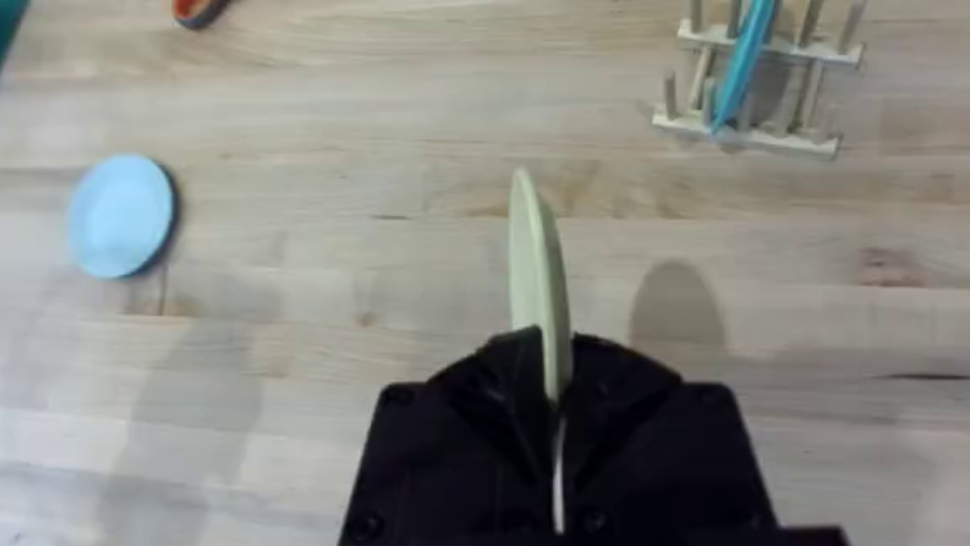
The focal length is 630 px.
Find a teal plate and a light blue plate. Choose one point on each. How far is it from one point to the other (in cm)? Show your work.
Teal plate: pixel (745, 52), depth ≈ 34.6 cm
Light blue plate: pixel (121, 215), depth ≈ 56.9 cm
Difference across the image ≈ 50.1 cm
Depth difference = 56.9 − 34.6 = 22.3 cm
Distance = √(difference across the image² + depth difference²) = √(50.1² + 22.3²) = 54.8 cm
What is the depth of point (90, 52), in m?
0.615
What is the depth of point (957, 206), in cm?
41.3
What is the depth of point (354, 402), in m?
0.492
